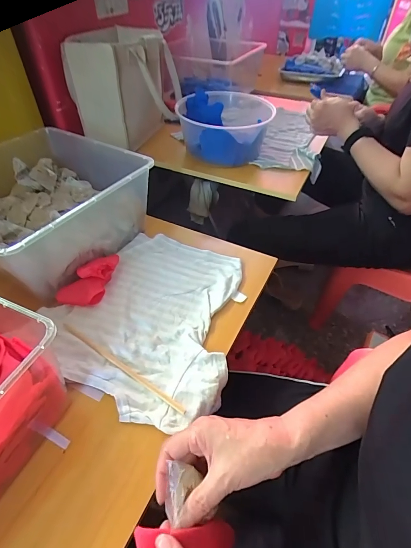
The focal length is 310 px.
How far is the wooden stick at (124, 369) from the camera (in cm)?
42.5
